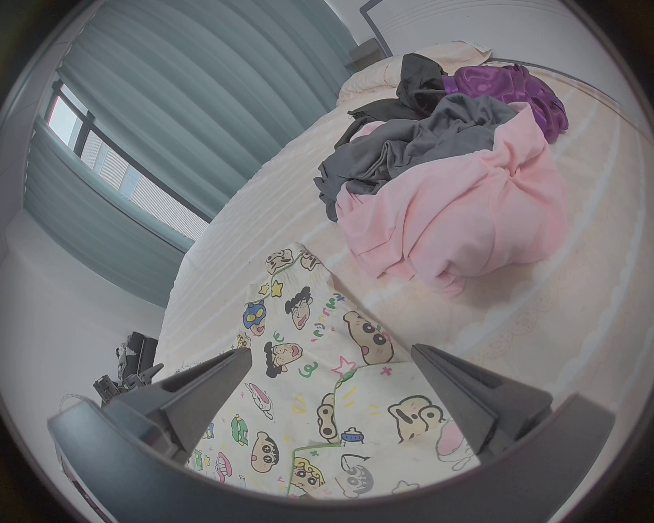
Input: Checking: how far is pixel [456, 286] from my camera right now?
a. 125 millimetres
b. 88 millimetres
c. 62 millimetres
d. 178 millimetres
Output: a.
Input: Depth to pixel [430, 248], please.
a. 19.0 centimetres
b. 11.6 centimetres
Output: b.
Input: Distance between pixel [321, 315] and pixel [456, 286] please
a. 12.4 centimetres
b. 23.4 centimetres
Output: a.
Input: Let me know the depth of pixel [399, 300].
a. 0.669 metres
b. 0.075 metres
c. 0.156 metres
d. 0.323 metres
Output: c.
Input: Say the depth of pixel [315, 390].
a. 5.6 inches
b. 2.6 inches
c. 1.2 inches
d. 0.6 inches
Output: a.
